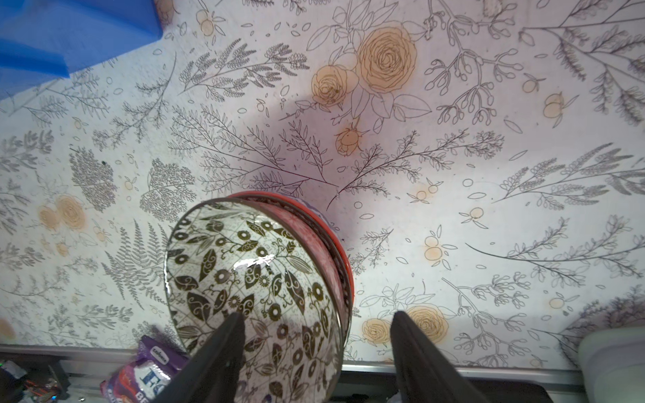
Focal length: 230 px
what depth is pixel (442, 100) at
Answer in m. Reply in plain English.

That's 0.156 metres.

quick q: pixel (185, 41) under 0.3 metres from the cam? Answer yes or no.

yes

Pixel (592, 287) is how far from the camera? Answer in m. Reply in plain English.

That's 0.172 metres.

the depth at pixel (307, 333)? Answer in m. Reply in plain English.

Somewhere near 0.158 metres.

Which is closest to the camera between pixel (560, 34) and pixel (191, 34)? Reply in plain English.

That would be pixel (560, 34).

